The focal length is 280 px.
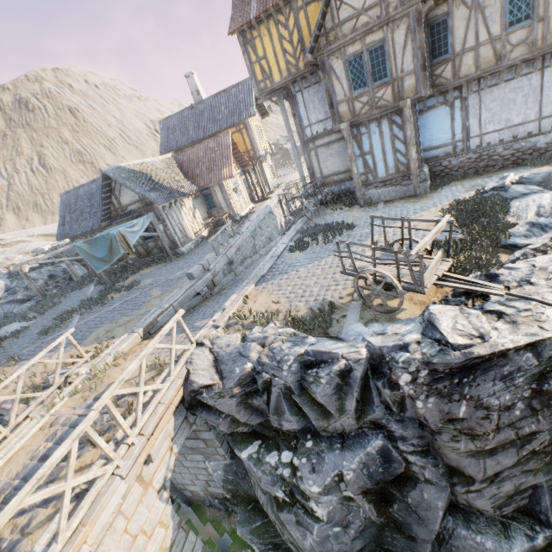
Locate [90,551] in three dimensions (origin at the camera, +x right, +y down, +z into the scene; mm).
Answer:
(-2993, 4458, 4465)

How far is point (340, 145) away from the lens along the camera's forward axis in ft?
51.9

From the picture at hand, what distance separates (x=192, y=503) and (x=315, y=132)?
1857 cm

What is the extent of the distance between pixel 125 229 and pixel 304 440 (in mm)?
14002

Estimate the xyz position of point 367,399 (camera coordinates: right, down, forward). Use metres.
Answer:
(1.87, 2.52, 5.63)

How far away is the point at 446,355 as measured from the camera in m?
4.76

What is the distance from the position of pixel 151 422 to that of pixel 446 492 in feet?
20.3

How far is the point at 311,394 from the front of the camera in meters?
5.76

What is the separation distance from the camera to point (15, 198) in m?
62.7

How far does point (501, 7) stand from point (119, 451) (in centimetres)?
1773

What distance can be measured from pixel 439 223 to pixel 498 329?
7.60 ft

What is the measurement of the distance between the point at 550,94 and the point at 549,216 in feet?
23.9

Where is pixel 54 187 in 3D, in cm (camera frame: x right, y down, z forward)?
(-5180, -2070, 6462)

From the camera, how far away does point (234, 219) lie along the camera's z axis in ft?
71.5

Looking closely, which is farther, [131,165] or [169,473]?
[131,165]

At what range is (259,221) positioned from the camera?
20.9 metres

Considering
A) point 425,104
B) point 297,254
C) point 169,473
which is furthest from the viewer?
point 425,104

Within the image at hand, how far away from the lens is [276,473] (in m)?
6.77

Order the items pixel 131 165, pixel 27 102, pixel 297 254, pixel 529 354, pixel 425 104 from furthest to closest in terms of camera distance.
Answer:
pixel 27 102
pixel 131 165
pixel 425 104
pixel 297 254
pixel 529 354

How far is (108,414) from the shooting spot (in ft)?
21.2

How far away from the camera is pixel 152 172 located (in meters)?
19.4

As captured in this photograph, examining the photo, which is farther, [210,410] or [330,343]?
[210,410]
